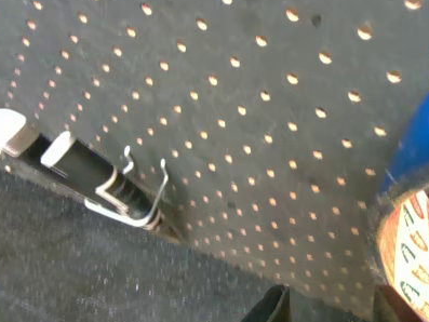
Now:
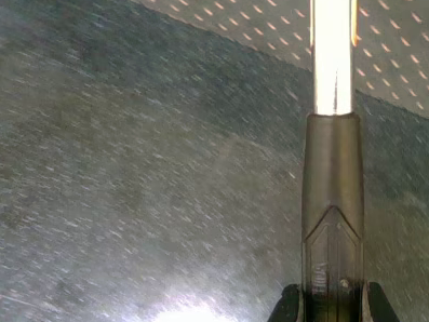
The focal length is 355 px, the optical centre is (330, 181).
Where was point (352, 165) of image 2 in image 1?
moved
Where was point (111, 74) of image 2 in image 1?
out of view
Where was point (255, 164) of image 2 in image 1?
out of view
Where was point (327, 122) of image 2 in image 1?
moved
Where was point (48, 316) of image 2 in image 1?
out of view
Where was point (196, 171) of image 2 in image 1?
out of view
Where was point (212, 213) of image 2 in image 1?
out of view
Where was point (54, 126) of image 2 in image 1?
out of view
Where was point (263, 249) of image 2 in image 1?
out of view
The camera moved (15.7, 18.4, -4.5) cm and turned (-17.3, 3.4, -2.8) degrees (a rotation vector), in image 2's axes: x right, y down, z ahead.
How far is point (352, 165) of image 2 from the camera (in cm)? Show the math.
In image 1: it moved, so can't triangulate
Depth ≈ 8.8 cm
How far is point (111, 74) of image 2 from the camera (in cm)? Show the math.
In image 1: out of view, so can't triangulate
Depth ≈ 33.1 cm
